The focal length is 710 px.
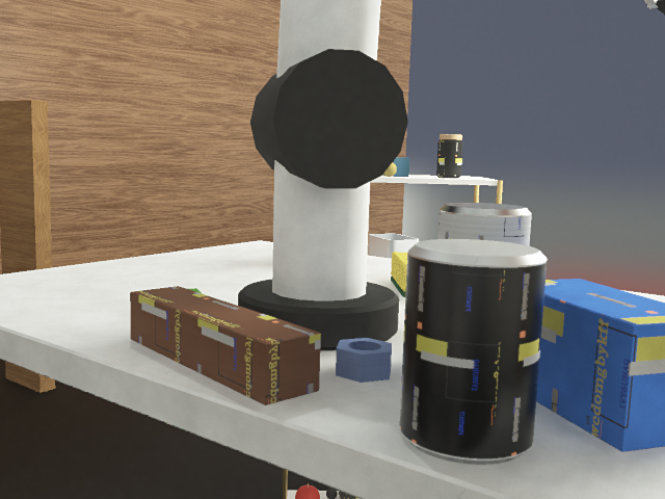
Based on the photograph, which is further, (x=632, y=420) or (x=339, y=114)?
(x=339, y=114)

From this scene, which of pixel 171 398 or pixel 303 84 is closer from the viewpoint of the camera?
pixel 171 398

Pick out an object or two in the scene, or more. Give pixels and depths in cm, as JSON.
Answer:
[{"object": "nut", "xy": [364, 361], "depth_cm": 49.0}, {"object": "can", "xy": [472, 348], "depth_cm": 35.8}, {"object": "box", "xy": [228, 343], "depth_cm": 46.8}]

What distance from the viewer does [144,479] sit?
2.252 m

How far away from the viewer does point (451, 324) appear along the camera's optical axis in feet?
1.179

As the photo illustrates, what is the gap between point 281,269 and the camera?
1.960 feet

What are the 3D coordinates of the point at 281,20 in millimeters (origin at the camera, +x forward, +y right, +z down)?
(586, -43, -191)

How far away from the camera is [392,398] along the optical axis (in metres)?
0.463

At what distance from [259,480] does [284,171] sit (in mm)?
1885

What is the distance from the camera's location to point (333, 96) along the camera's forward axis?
54.5cm

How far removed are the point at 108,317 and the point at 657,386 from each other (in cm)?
46.3

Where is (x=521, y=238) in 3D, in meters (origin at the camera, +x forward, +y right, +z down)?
(0.501, 0.133, -0.008)

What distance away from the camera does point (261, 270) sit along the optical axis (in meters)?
0.915

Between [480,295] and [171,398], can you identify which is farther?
[171,398]

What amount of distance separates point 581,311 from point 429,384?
0.114 m

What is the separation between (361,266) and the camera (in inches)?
23.75

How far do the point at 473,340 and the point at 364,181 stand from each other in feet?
0.763

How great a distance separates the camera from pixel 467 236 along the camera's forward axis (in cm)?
49.8
